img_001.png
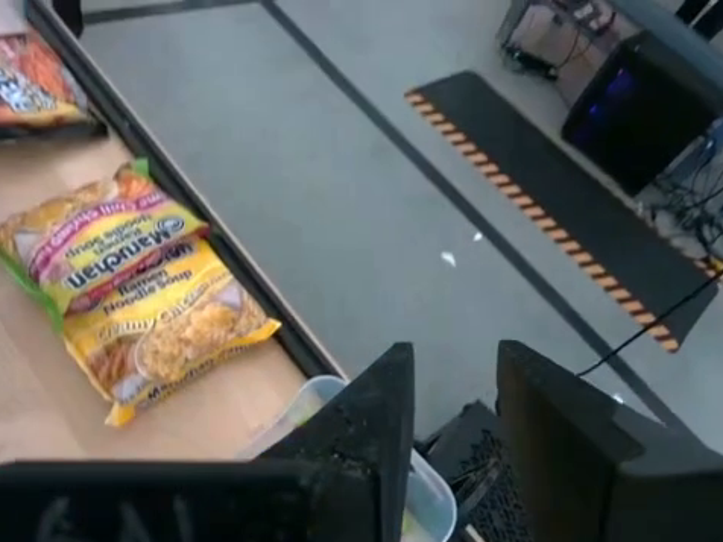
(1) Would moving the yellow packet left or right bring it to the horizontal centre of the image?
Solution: right
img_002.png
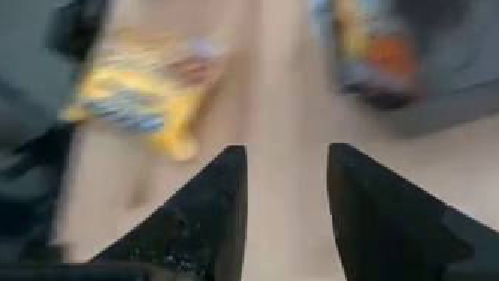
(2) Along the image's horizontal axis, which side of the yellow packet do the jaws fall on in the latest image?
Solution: right
